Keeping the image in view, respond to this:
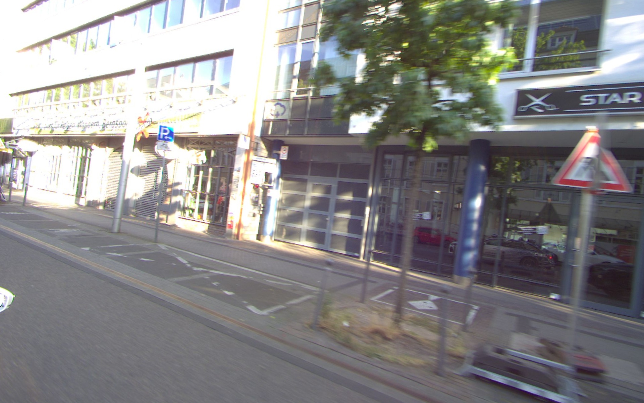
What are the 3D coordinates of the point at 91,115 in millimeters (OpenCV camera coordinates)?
(-12094, -4746, 17260)

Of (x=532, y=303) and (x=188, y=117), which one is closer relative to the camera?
(x=532, y=303)

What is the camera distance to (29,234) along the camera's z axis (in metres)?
8.55

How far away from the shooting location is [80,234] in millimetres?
9265

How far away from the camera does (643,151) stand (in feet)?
23.8

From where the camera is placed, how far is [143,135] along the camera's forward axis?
14.6 meters

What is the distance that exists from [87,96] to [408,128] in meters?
20.5

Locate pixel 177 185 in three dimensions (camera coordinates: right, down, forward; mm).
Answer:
(-6138, -1026, 13974)

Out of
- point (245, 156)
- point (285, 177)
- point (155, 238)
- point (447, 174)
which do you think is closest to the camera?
point (447, 174)

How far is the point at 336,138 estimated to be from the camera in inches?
404

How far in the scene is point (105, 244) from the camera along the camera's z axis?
8363mm

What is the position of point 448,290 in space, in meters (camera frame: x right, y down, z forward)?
(2.91, 1.77, 7.67)

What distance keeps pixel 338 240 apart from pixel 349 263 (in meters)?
1.74

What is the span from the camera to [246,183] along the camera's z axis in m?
11.5

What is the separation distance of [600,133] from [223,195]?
11842mm

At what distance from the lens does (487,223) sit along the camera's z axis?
12318mm

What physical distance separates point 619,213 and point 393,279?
10532 mm

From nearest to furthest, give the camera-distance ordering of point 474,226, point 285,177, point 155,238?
point 474,226 → point 155,238 → point 285,177

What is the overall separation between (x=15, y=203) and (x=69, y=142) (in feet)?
20.1

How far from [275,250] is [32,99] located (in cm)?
2324

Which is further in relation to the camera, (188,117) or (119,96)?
(119,96)

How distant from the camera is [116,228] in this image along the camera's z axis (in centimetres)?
1022

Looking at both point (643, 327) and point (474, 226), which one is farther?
point (474, 226)
